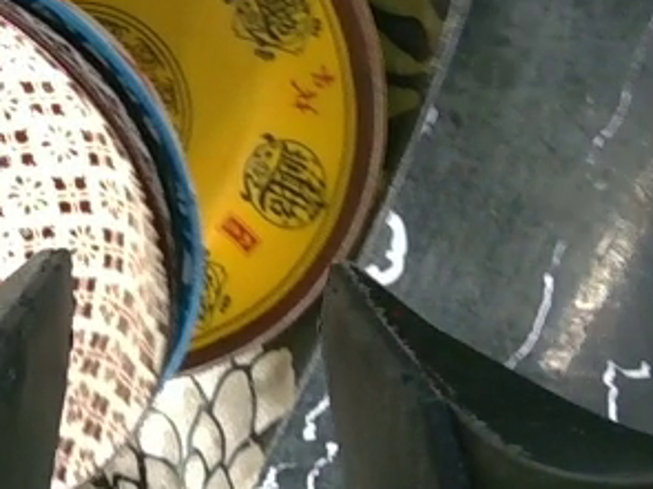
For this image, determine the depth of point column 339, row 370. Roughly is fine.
13 cm
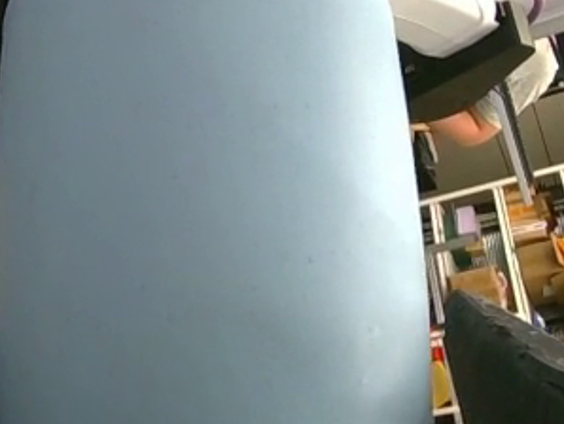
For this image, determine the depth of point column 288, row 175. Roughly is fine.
10 cm
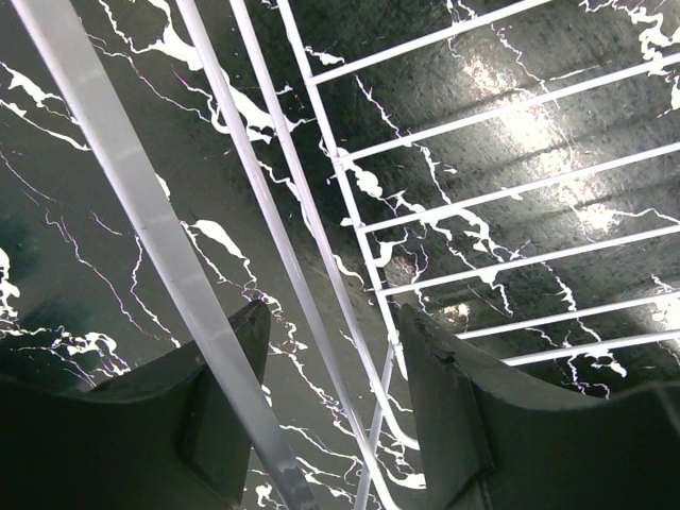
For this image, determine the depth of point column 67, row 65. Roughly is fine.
6 cm
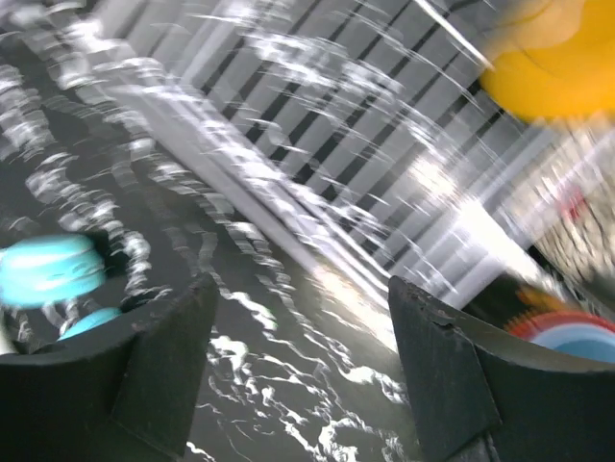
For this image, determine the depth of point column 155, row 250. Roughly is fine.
39 cm
